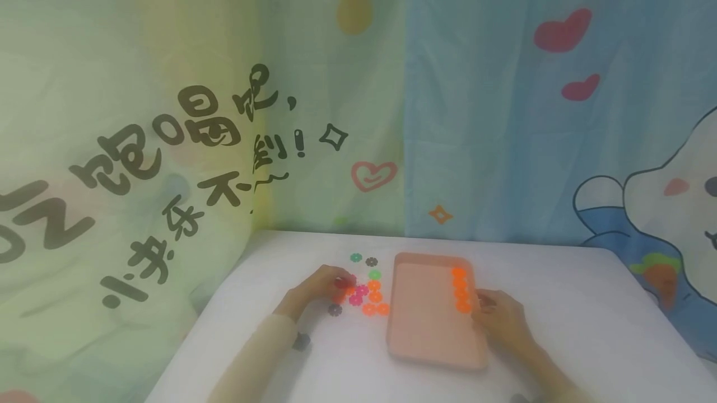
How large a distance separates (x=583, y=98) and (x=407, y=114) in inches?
12.41

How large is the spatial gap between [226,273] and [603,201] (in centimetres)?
94.8

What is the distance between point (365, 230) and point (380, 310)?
296 mm

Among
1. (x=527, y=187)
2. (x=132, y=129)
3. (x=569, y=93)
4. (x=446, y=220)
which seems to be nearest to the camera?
(x=132, y=129)

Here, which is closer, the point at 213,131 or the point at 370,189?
the point at 213,131

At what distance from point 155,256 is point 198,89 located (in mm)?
350

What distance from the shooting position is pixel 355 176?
708 mm

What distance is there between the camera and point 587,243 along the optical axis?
724 mm

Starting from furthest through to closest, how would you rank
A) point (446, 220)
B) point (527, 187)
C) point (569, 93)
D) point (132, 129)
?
point (446, 220)
point (527, 187)
point (569, 93)
point (132, 129)

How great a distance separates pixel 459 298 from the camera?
62.2 centimetres

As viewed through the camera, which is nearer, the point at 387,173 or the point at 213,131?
the point at 213,131

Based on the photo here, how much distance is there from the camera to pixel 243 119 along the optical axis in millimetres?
554

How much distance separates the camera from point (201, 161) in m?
0.575

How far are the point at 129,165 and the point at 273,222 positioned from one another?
1.431ft

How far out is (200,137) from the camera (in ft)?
1.805

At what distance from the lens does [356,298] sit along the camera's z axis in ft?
2.124

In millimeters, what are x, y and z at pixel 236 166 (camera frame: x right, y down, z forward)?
(-247, -86, 610)

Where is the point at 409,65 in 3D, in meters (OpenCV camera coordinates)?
(0.111, -0.280, 0.509)

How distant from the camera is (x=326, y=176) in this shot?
2.433 feet

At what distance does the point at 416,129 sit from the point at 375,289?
42.0cm

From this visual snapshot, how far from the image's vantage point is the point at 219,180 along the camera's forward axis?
61.6cm

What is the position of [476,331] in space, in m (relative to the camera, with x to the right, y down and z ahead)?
(0.258, 0.291, 0.559)
